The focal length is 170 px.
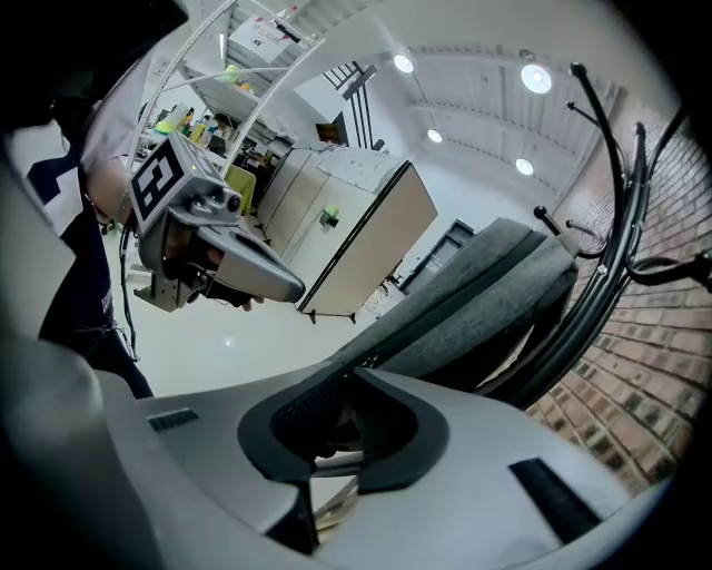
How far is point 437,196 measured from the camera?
362.8 centimetres

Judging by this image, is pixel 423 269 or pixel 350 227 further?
pixel 423 269

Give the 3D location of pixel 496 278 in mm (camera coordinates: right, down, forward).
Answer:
(107, -3, 105)

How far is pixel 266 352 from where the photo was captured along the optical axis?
108.2 cm

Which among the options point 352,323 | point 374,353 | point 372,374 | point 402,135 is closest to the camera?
point 372,374

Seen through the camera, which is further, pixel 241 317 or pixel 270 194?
pixel 270 194

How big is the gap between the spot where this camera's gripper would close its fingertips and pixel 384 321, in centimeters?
5.1

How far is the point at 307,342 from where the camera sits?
1.41m

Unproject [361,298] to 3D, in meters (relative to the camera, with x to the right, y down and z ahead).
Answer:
(0.077, 0.191, 1.968)

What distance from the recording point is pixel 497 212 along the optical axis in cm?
290.0

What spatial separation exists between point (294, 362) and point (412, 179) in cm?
170.6

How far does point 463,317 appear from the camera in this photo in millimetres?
105

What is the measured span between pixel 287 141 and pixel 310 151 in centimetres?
112.5

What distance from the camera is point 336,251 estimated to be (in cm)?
141.2

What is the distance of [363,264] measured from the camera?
160.1 centimetres

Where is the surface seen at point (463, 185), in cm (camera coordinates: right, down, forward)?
(260.3, -232.8, 329.4)

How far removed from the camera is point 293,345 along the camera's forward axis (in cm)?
127.8

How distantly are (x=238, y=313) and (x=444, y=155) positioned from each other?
212.48 inches

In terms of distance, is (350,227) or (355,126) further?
(355,126)

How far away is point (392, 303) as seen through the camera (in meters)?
3.35

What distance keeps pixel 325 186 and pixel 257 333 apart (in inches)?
60.34

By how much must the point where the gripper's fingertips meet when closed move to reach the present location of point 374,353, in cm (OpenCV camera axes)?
(2.3, 0.2, 1.9)

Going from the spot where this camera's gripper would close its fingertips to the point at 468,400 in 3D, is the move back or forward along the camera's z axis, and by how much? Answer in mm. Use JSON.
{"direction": "back", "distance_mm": 50}

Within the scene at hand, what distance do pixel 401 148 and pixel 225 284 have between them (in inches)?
197.26

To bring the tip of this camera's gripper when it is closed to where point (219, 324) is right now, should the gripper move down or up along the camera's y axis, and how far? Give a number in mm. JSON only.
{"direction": "down", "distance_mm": 238}

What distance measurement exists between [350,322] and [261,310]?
107.4 centimetres

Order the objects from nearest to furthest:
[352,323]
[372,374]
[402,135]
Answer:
[372,374]
[352,323]
[402,135]
